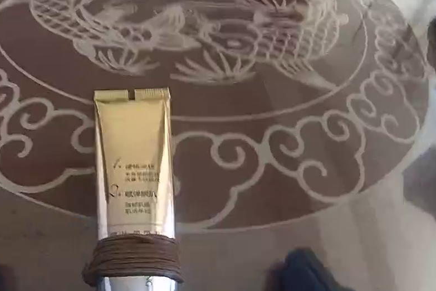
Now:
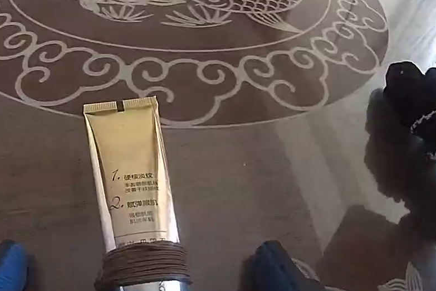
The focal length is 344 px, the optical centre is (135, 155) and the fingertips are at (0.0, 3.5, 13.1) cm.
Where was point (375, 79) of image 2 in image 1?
[415, 148]
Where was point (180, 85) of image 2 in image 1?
[190, 169]
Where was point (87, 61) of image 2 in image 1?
[77, 131]
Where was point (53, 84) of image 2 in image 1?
[34, 161]
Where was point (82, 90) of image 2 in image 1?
[68, 174]
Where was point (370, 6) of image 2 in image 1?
[408, 47]
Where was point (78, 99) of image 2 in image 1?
[61, 185]
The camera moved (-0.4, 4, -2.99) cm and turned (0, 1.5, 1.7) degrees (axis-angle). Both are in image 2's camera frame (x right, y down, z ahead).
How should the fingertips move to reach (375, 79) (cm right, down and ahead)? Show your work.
Same point in image 1: (415, 148)
Lens distortion: too large to triangulate
Estimated depth: about 17.2 cm
Right of the camera: about 14.8 cm
Down from the camera: about -4.7 cm
From the fingertips = (right, down, depth) - fingertips = (14.8, -4.7, 17.2) - (0.0, 3.5, 13.1) = (14.8, -8.2, 4.1) cm
Would closing now pinch that exact spot? no
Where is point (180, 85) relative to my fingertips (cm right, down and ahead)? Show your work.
Same point in image 1: (190, 169)
Lens distortion: small
Corrected for the turn = (190, 169) rotated by (0, -1.5, -1.7) degrees = (181, 167)
Disparity in y = 167 - 85 = 82 px
Pixels from centre = 167 - 155 = 12 px
Depth = (focal length * move down - pixels from centre * move ahead) / disparity = (344 * 4 - 12 * (-2.99)) / 82 = (1376 - (-35.88)) / 82 = 1411.88 / 82 = 17.2 cm
Right of the camera = (x - centre x) * depth / focal length = (180 - 135) * 17.2 / 344 = 2.2 cm
Down from the camera = (y - centre y) * depth / focal length = (85 - 155) * 17.2 / 344 = -3.5 cm
From the fingertips = (right, down, depth) - fingertips = (2.2, -3.5, 17.2) - (0.0, 3.5, 13.1) = (2.2, -7.0, 4.1) cm
Would closing now pinch that exact spot? no
